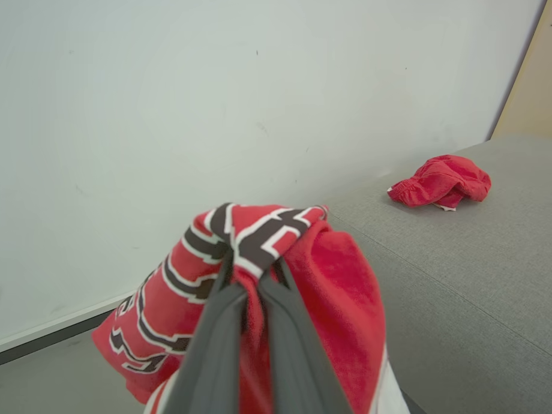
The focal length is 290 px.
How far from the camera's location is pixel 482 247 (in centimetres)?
50.5

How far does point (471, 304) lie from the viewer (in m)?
0.443

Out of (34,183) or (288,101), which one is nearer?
(34,183)

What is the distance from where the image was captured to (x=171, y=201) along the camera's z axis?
679 millimetres

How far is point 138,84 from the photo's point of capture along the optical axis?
0.532 meters

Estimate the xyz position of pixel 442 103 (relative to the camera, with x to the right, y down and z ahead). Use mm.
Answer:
(645, -402, 1205)

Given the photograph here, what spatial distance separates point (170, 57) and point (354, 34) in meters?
0.495

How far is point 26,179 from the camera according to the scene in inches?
18.86

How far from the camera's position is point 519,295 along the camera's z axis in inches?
17.03

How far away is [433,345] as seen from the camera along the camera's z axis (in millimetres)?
466

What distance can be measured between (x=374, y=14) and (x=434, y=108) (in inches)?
20.92

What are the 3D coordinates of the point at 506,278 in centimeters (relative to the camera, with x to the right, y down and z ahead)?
(34.4, 10.7, 45.6)

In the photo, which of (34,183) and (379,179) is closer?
(34,183)

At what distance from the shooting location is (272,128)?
2.510 feet

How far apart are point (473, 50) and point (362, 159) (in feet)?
2.009

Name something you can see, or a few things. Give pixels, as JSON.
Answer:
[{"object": "jersey", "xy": [342, 281]}]

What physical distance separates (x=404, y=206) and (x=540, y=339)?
0.953ft

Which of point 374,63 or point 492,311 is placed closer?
point 492,311
